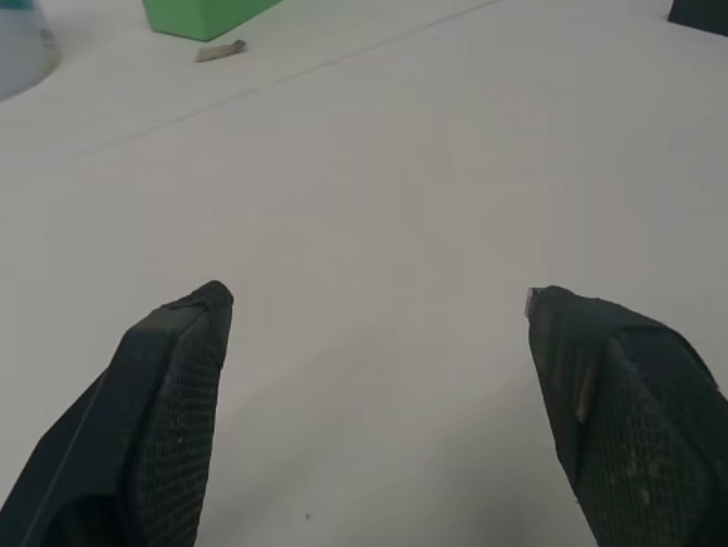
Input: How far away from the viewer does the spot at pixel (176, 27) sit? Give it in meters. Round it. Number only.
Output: 0.32
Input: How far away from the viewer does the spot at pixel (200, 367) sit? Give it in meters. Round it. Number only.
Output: 0.08
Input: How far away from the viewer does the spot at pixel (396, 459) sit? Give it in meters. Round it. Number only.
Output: 0.12
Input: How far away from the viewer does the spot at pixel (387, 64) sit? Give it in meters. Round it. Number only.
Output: 0.28
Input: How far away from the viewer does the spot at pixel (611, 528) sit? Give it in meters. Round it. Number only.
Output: 0.08
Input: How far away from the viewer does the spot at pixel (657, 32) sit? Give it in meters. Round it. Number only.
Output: 0.28
